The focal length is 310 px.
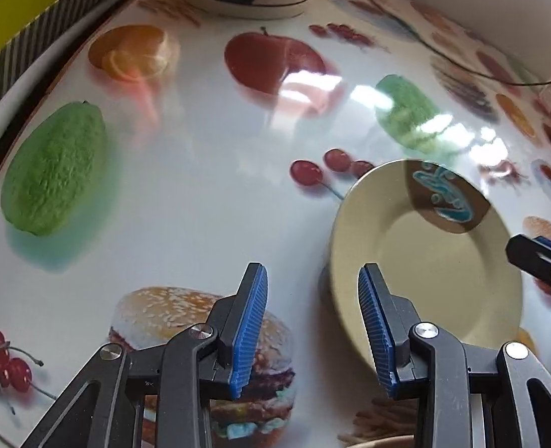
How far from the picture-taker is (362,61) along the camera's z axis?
9.63 inches

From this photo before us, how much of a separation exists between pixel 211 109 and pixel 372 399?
0.636 ft

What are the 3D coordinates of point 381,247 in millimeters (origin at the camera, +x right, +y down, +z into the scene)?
(58, 14, 163)

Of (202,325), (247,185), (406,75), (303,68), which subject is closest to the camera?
(202,325)

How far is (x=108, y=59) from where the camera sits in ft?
0.60

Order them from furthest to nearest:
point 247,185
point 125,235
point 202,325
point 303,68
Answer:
point 303,68, point 247,185, point 125,235, point 202,325

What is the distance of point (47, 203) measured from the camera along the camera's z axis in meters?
0.14

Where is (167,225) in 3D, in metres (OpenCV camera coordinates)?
(-0.056, 0.002, 0.152)

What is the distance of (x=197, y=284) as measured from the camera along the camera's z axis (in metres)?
0.14

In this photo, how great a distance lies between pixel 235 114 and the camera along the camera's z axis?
0.615 feet

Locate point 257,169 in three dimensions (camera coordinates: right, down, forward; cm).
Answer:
(-1.0, -3.1, 17.6)

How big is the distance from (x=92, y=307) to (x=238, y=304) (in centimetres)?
8.8

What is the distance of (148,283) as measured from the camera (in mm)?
139

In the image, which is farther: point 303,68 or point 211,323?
point 303,68

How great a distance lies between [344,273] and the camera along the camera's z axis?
142mm

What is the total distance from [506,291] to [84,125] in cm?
29.6

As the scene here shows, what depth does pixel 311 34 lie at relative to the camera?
0.805 feet

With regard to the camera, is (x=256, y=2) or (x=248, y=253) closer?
(x=248, y=253)

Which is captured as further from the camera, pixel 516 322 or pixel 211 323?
pixel 516 322

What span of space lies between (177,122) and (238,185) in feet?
0.19

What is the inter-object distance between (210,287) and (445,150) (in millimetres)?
209

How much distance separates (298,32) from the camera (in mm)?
242

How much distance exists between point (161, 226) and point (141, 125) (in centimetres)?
6.7
